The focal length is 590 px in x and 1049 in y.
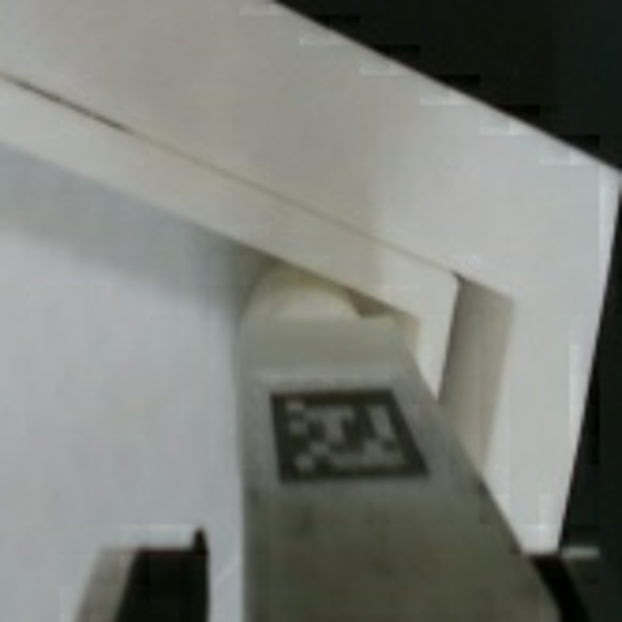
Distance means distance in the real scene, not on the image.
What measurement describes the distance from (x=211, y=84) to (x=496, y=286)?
0.210 feet

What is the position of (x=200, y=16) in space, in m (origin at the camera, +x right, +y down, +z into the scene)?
(-0.021, -0.031, 0.112)

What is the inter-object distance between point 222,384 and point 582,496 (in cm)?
10.1

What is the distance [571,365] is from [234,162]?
77mm

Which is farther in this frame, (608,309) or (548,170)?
(608,309)

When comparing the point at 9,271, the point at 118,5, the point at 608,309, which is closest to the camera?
the point at 118,5

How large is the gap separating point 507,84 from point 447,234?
0.040 metres

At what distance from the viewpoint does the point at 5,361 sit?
0.141 metres

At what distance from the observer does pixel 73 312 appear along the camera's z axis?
5.57 inches

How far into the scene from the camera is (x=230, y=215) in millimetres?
118

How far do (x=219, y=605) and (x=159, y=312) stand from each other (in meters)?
0.047

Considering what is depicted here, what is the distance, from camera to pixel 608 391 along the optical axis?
164 millimetres

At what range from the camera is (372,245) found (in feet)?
0.401

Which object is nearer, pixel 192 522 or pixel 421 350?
pixel 421 350

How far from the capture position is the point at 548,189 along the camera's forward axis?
125 millimetres

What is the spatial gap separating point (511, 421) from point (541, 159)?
33 millimetres

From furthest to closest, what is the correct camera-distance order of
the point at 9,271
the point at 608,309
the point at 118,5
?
the point at 608,309
the point at 9,271
the point at 118,5

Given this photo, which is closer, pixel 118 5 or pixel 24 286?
pixel 118 5

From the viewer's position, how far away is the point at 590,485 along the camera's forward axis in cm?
16.7

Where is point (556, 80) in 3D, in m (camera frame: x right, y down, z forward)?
(0.063, -0.033, 0.151)

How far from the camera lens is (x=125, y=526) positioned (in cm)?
15.0

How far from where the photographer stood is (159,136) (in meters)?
0.114

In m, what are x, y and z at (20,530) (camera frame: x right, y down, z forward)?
(-0.072, 0.030, 0.147)
